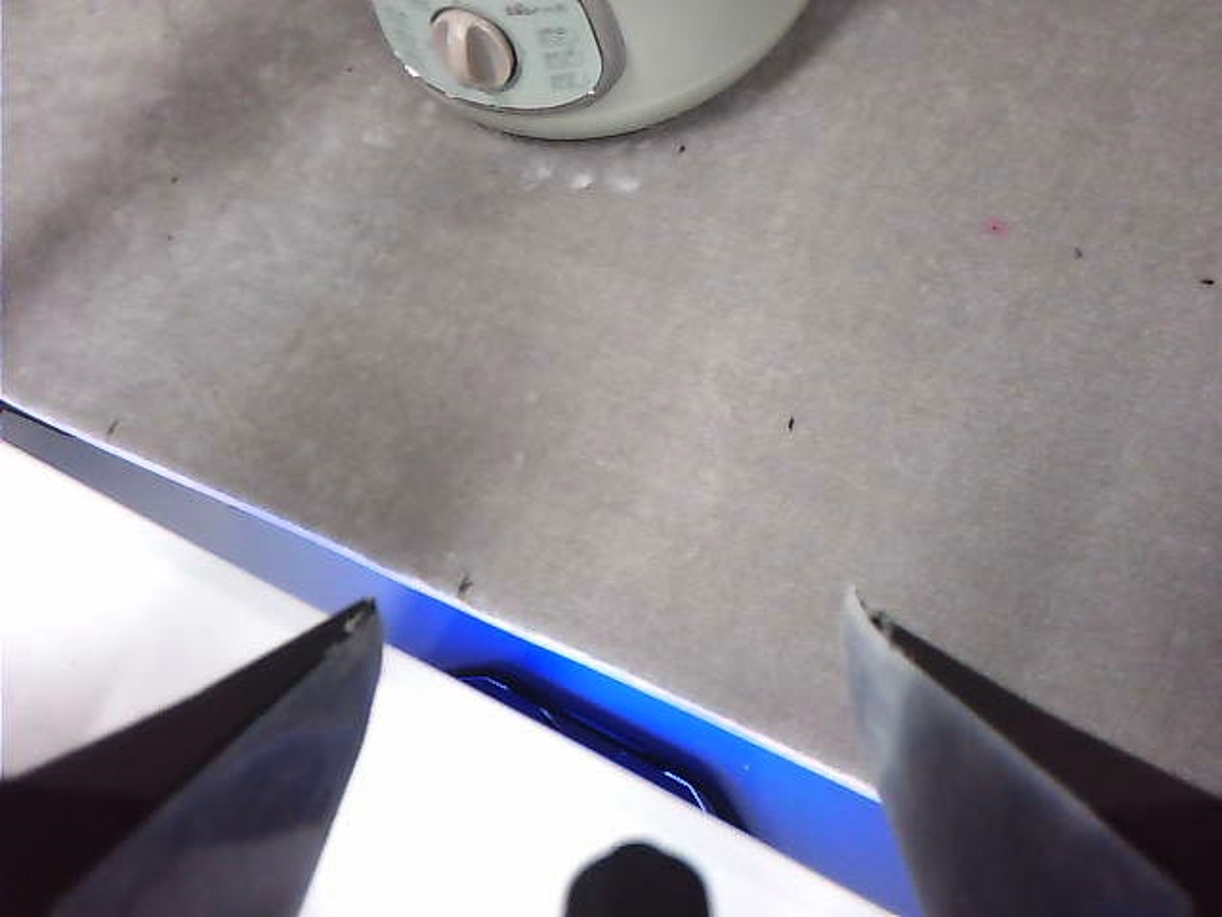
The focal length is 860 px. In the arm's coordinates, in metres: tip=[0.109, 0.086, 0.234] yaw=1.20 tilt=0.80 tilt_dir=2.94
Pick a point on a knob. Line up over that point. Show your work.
Knob: at (478, 52)
Where the gripper would land: (721, 753)
Gap right in the picture ~ -0.088 m
Gap up in the picture ~ 0.282 m
Picture right, in the arm's axes = (cos(yaw), sin(yaw)) = (cos(1.20), sin(1.20)) = (0.362, 0.932)
Picture up, in the arm's axes = (-sin(yaw), cos(yaw)) = (-0.932, 0.362)
Move = gap right * picture right + gap up * picture up = -0.088 * (0.362, 0.932) + 0.282 * (-0.932, 0.362) = (-0.295, 0.020) m
Target = tip + move = (0.109, 0.086) + (-0.295, 0.020) = (-0.186, 0.106) m
Distance to move = sqrt((-0.295)**2 + 0.020**2) = 0.296 m
Lined up already (within 0.02 m)? 0.296 >= 0.02, so no
